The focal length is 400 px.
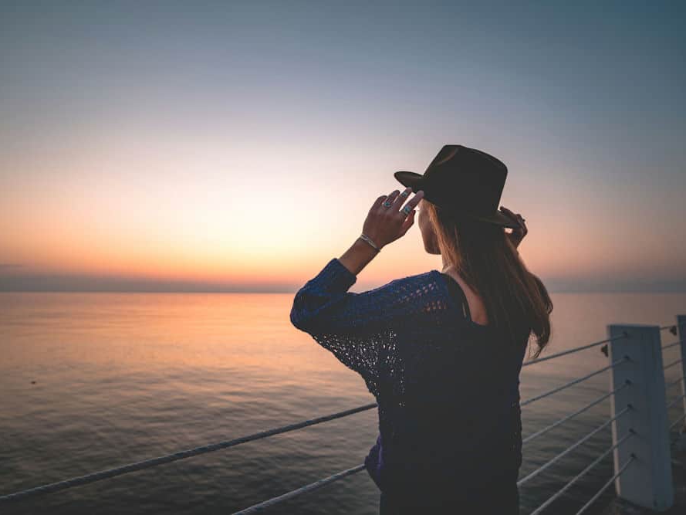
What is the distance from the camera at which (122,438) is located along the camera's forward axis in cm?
1632

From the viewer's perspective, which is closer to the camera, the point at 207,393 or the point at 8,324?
the point at 207,393

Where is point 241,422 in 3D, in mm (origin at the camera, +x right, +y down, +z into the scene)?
(-4774, 7811, 18803)

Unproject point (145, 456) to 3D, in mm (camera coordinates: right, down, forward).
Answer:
(-7033, 7097, 14096)

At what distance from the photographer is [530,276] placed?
4.02 feet

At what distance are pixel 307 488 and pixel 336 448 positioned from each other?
51.1 feet

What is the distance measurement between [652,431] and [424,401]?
305cm

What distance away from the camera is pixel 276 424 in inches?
740

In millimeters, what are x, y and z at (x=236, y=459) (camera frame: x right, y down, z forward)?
(-3788, 7176, 14160)

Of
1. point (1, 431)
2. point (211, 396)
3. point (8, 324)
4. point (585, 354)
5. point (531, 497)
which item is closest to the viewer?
point (531, 497)

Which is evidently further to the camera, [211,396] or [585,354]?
[585,354]

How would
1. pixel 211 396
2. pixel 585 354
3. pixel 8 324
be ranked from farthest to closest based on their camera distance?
1. pixel 8 324
2. pixel 585 354
3. pixel 211 396

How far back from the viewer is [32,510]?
11043 millimetres

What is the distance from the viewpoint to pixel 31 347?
139ft

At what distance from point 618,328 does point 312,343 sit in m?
54.7

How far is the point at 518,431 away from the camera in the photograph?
1289mm

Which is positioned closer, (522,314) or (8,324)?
(522,314)

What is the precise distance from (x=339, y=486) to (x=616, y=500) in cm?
1056

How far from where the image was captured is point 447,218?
1.20 metres

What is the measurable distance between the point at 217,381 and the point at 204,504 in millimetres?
18583

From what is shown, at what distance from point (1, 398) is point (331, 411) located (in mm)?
19169

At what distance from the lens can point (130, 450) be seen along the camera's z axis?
15080mm

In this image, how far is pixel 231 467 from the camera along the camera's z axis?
44.0 feet
